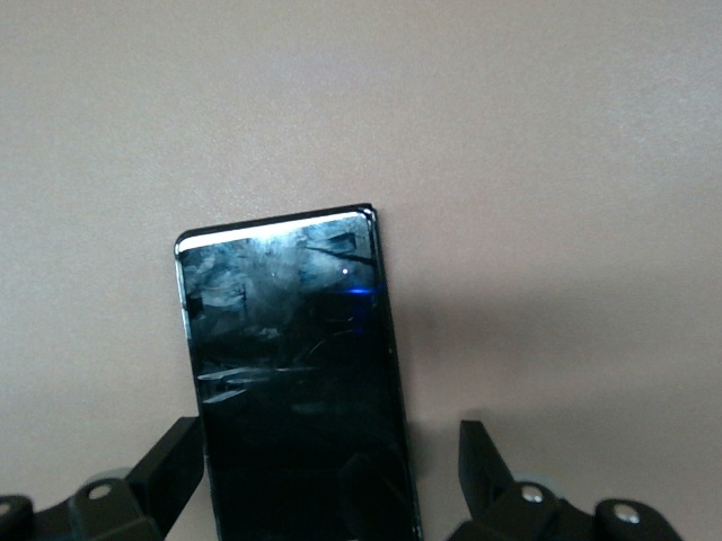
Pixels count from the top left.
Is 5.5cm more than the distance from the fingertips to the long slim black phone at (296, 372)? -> Yes.
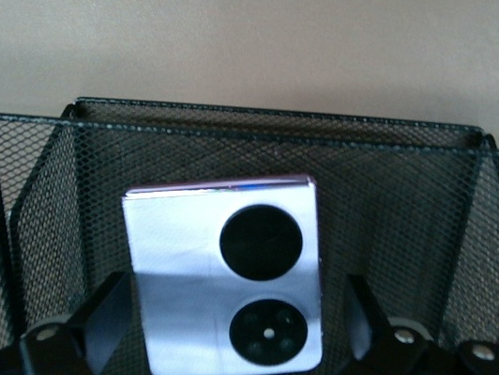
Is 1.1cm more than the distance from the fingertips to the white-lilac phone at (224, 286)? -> No.
